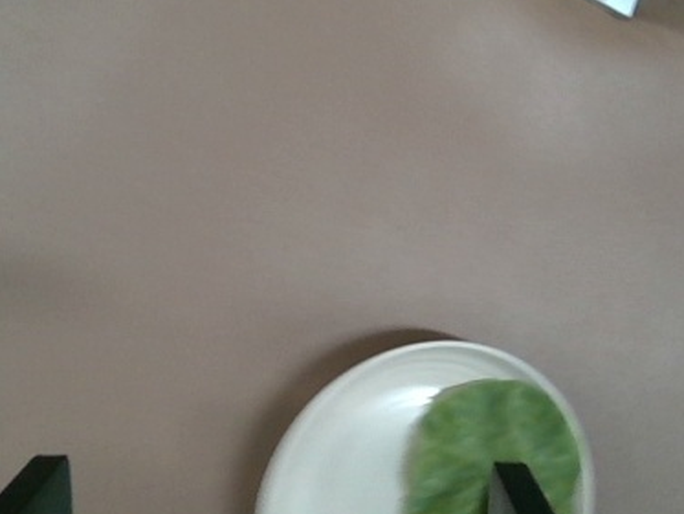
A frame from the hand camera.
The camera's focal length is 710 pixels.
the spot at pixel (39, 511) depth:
135 mm
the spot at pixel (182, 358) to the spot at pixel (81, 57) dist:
167 mm
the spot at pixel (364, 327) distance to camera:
411 mm
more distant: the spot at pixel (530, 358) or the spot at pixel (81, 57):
the spot at pixel (530, 358)
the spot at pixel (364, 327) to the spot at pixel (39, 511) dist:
285 mm
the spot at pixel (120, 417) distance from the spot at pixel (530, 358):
242 mm
